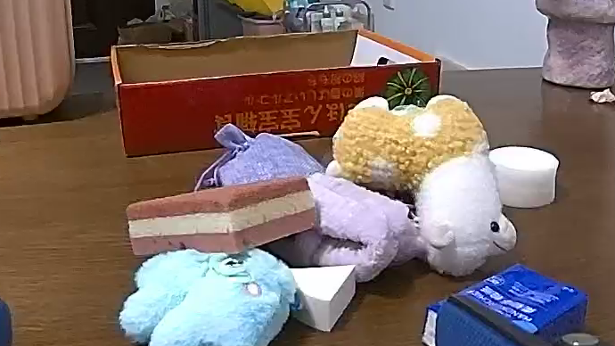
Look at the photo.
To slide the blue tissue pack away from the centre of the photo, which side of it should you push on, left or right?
left
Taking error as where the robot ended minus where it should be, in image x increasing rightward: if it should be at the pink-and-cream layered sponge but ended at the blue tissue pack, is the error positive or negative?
positive
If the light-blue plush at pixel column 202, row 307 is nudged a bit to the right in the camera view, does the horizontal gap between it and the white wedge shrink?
yes
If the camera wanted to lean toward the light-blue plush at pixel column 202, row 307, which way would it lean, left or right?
left
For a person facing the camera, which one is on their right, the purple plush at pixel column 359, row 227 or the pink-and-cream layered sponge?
the pink-and-cream layered sponge
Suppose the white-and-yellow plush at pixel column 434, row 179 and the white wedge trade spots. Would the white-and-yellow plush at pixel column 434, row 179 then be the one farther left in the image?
yes
